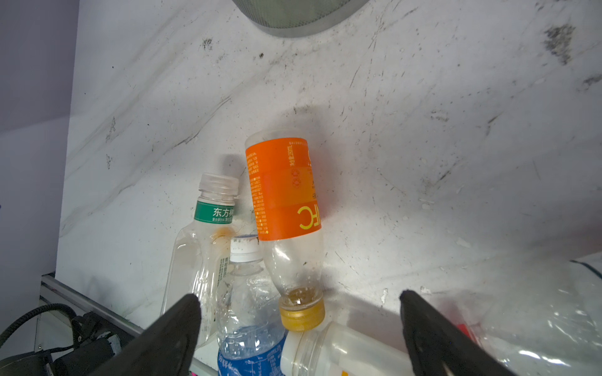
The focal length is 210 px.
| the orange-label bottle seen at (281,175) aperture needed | 5 centimeters |
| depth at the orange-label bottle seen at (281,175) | 17 centimeters |
